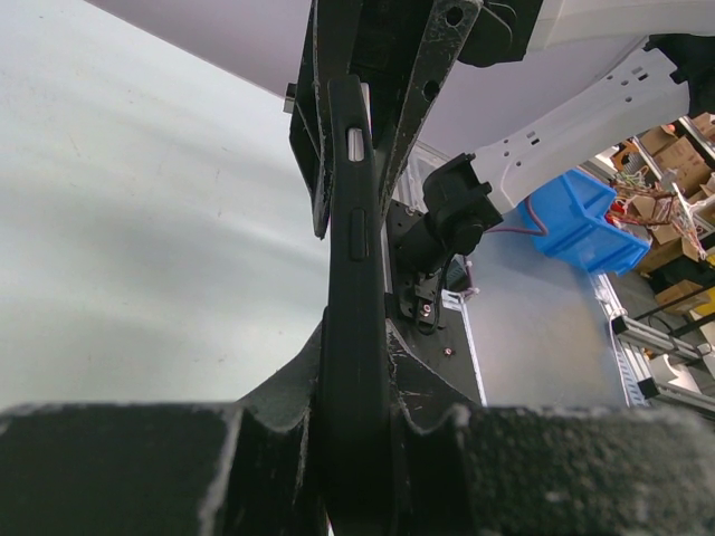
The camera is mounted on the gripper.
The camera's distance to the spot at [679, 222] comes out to 3.47 metres.
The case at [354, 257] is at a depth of 0.10 metres.
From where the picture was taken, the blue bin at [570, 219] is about 0.76 metres away.
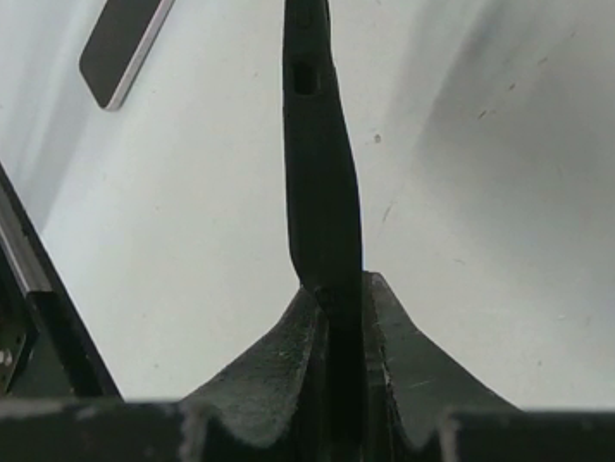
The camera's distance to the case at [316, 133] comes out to 0.13 metres.
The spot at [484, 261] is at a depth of 0.27 metres.
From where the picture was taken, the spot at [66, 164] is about 0.56 metres away.
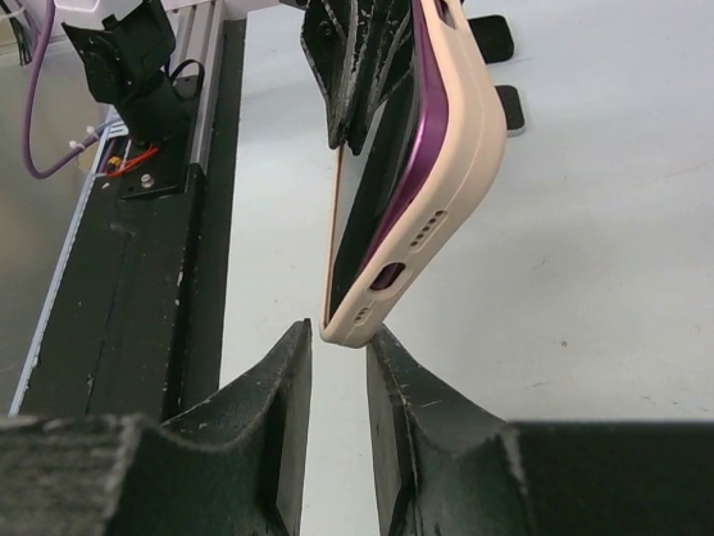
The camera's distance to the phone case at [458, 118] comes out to 0.09 metres.
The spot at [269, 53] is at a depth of 0.64 metres.
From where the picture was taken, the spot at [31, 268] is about 0.47 metres away.
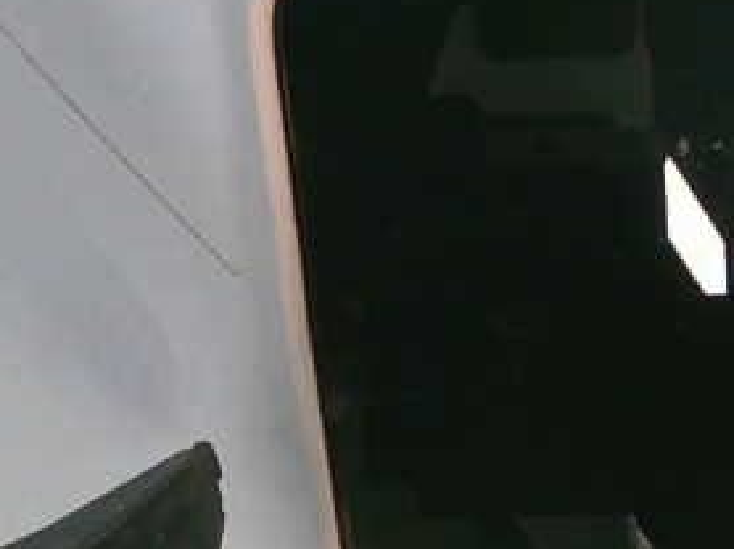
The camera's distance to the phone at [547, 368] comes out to 0.14 metres.
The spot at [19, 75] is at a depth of 0.15 metres.
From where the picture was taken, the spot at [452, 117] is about 0.13 metres away.
